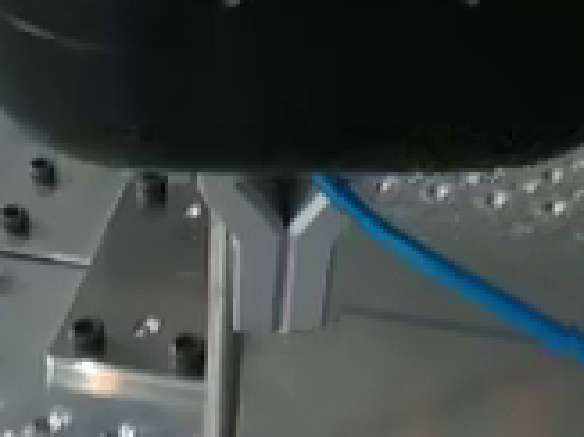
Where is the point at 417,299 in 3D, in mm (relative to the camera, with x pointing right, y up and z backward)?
(40, -26, -350)

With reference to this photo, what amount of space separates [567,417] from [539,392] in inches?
0.44

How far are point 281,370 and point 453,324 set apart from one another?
0.058m

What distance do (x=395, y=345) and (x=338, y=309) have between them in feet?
0.072

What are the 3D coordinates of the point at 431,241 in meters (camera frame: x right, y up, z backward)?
(0.047, -0.008, -0.375)

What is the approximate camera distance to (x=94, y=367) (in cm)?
30.8

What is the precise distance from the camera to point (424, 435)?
0.303 m

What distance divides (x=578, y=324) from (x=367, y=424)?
0.082 meters

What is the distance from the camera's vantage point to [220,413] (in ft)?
0.856

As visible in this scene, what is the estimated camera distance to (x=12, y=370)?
1.020 ft

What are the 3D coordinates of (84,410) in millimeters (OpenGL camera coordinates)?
(-58, -54, -300)

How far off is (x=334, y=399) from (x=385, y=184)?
0.363ft

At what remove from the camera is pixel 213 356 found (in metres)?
0.252

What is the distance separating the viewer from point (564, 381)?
1.066ft

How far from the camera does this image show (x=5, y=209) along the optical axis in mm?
364

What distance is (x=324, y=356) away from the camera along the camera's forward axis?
1.069 feet

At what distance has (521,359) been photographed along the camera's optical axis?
33.1 cm
